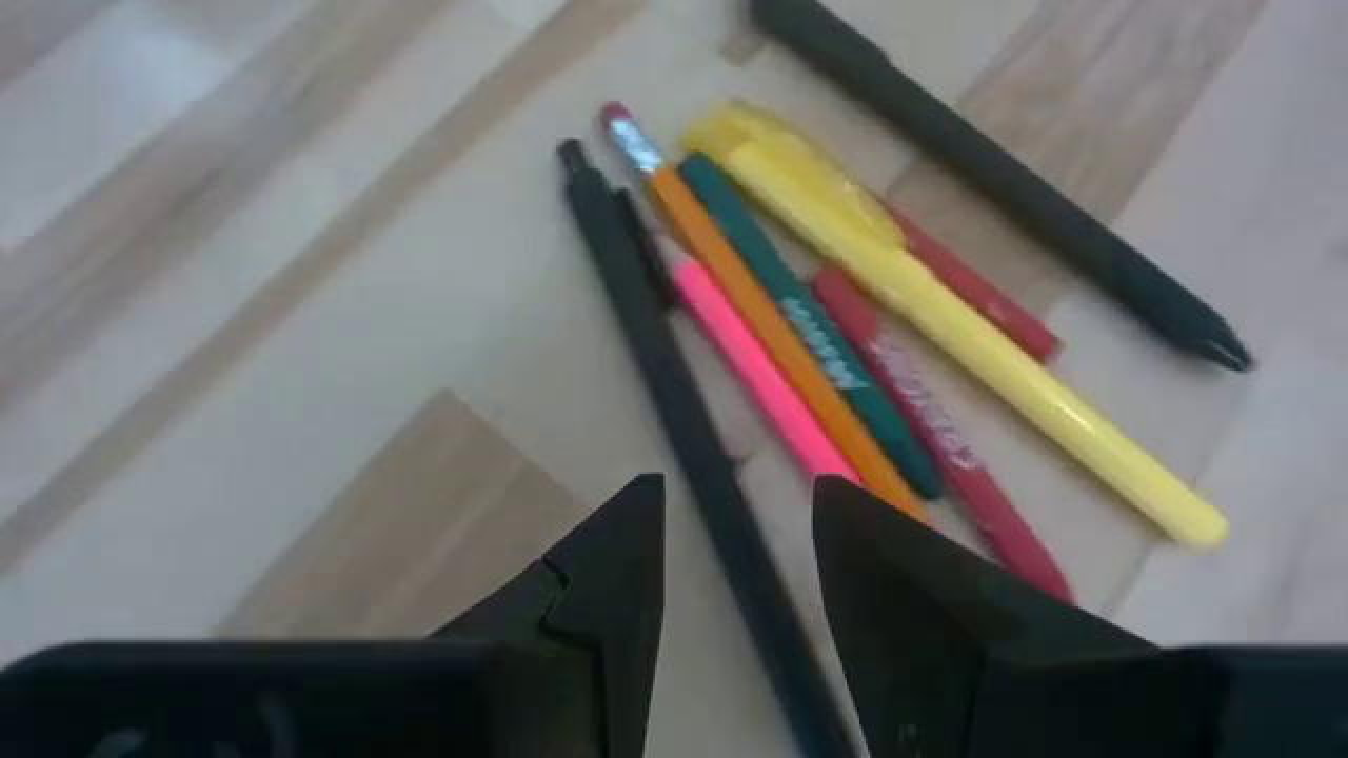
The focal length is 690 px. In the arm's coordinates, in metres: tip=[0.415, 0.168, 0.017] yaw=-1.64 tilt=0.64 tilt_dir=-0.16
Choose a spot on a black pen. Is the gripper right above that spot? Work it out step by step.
Black pen: pixel (675, 401)
Spot straight below the gripper: (723, 513)
Error right in the picture ≈ -0.010 m
Error up in the picture ≈ 0.021 m
Picture right, in the arm's axes = (cos(yaw), sin(yaw)) = (cos(-1.64), sin(-1.64)) = (-0.069, -0.998)
Picture up, in the arm's axes = (-sin(yaw), cos(yaw)) = (0.998, -0.069)
Move = error right · picture right + error up · picture up = -0.010 · (-0.069, -0.998) + 0.021 · (0.998, -0.069) = (0.022, 0.009) m
Goal = tip + move = (0.415, 0.168) + (0.022, 0.009) = (0.437, 0.177) m
Distance to move = √(0.022² + 0.009²) = 0.024 m
Lined up (within 0.02 m)? 0.024 ≥ 0.02, so no
